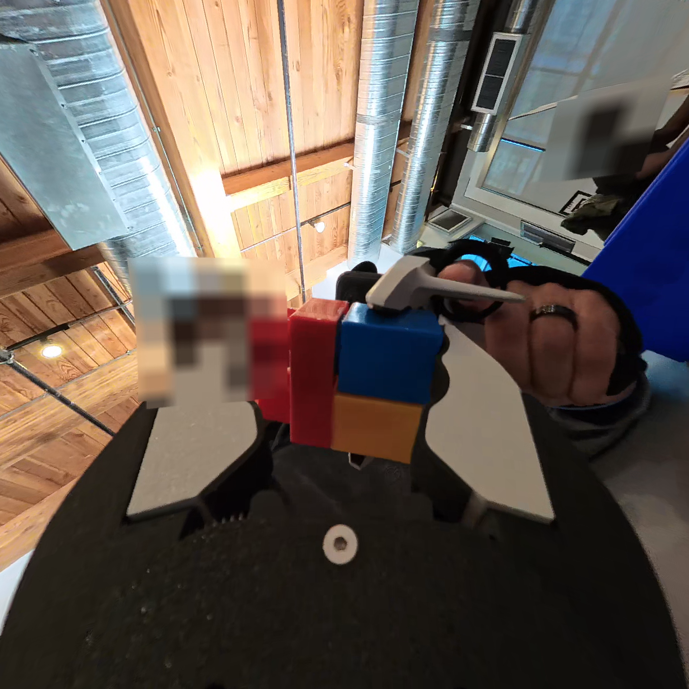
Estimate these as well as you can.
Input: which one is more distant the spot at pixel 267,164 or the spot at pixel 14,314
Output: spot at pixel 267,164
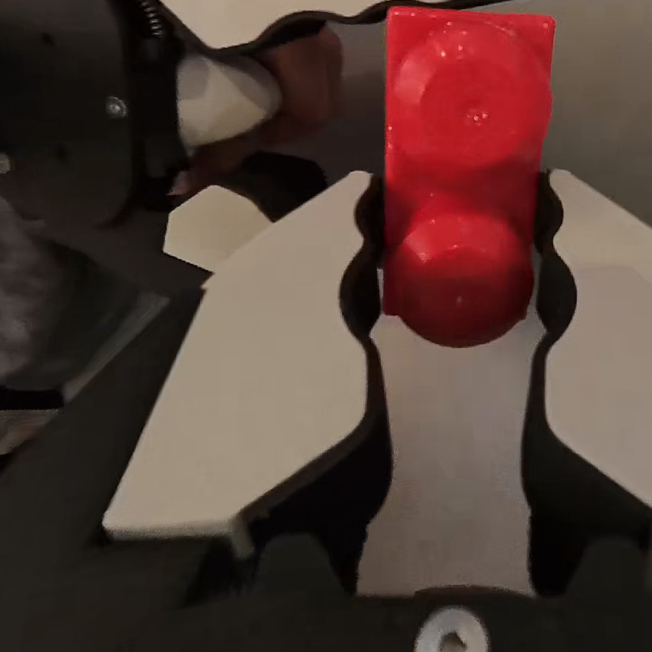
Input: which one is more distant the spot at pixel 51,226 or the spot at pixel 504,394
Output: spot at pixel 504,394
